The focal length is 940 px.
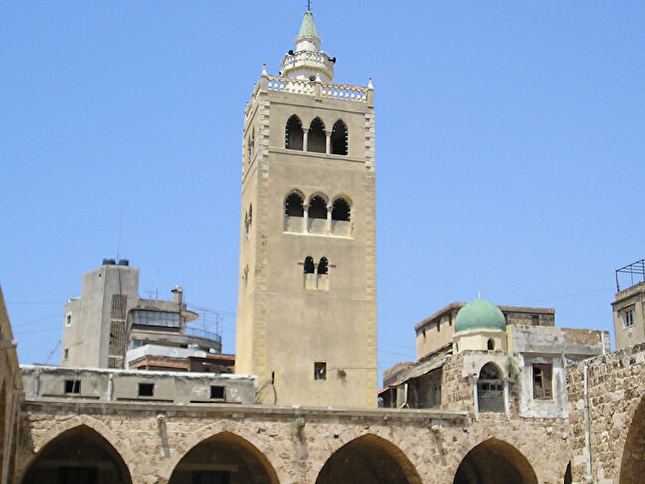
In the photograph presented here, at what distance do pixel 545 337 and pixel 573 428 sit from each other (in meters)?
18.3

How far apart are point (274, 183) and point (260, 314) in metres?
4.48

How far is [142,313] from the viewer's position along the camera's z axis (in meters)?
42.6

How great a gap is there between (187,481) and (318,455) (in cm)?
444

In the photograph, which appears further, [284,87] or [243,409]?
[284,87]

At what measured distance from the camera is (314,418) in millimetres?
22713

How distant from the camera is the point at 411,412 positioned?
23.2m

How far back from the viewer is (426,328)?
41.5 meters

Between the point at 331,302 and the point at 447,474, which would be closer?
the point at 447,474

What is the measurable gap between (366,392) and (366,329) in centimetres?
206

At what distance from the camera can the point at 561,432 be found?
2472 cm

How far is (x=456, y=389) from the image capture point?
28671mm

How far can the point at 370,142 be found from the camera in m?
32.7

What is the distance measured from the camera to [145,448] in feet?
71.0

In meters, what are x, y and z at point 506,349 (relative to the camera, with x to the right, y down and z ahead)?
(6.28, 3.67, 31.94)

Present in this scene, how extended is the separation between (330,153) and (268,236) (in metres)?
3.96

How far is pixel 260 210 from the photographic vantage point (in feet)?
101

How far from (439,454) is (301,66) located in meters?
16.8

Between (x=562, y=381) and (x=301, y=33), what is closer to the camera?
(x=562, y=381)

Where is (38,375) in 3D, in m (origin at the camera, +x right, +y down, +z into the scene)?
(-7.83, 3.67, 26.27)

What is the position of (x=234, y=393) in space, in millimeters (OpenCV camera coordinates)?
(-2579, 4412, 27592)

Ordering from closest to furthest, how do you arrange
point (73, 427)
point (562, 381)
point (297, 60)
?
point (73, 427) → point (562, 381) → point (297, 60)

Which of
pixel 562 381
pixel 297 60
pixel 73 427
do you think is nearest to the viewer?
pixel 73 427
